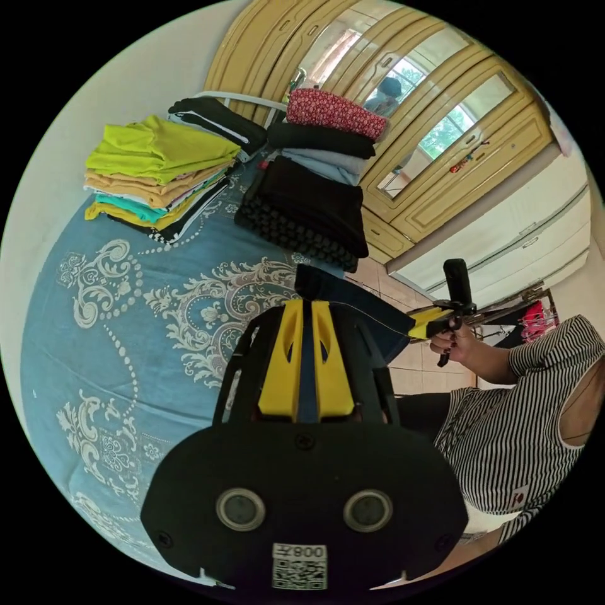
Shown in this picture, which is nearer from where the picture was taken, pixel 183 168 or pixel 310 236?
pixel 183 168

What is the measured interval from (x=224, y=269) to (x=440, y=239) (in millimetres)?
1946

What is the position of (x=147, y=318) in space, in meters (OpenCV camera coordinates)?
(-0.425, 0.028, 0.363)

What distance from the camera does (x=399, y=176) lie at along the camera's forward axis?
3.454 feet

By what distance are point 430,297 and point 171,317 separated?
3165mm

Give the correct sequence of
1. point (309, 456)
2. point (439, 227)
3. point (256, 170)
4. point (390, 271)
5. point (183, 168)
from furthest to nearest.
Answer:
1. point (390, 271)
2. point (439, 227)
3. point (256, 170)
4. point (183, 168)
5. point (309, 456)

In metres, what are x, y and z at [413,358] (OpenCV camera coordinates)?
(1.403, 0.654, 1.989)

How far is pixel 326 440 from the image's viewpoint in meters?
0.05

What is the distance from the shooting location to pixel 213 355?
419 millimetres

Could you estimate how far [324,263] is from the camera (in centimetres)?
66.6

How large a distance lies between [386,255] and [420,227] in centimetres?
55.6

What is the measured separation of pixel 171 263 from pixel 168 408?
40.6cm

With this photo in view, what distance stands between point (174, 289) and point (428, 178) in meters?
1.74

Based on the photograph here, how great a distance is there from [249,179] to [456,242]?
6.297ft

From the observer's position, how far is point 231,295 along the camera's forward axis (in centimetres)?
48.7

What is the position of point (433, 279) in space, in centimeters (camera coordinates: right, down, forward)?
(168.4, -37.7, 194.5)

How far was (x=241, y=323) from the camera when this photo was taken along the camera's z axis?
1.565 feet

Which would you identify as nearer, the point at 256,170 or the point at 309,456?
the point at 309,456

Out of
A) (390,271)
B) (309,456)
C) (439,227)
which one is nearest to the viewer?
(309,456)

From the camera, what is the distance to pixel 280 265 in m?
0.59

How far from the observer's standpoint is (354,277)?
67.97 inches

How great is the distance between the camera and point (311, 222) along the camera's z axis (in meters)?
0.55

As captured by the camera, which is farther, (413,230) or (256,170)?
(413,230)
